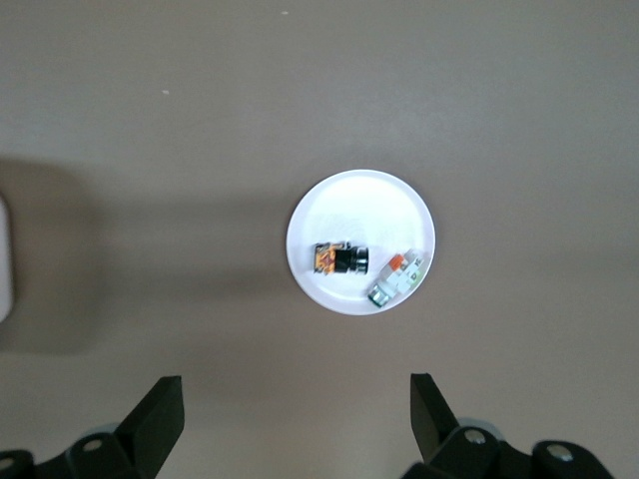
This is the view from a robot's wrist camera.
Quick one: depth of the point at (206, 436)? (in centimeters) 55.3 cm
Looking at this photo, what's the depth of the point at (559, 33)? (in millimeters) 450 mm
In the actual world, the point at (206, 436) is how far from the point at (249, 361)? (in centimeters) 13.6 cm
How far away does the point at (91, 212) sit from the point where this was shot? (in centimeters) 48.5 cm
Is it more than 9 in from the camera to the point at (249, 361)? Yes
